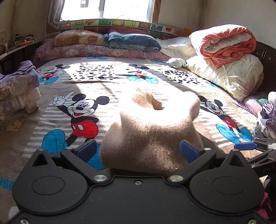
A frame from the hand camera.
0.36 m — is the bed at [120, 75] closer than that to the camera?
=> no
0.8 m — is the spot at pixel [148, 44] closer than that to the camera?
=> no
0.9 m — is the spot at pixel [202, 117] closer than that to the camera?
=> yes
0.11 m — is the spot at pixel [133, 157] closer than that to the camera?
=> no
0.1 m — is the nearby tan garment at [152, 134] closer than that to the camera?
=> no
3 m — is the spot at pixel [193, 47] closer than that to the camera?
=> yes
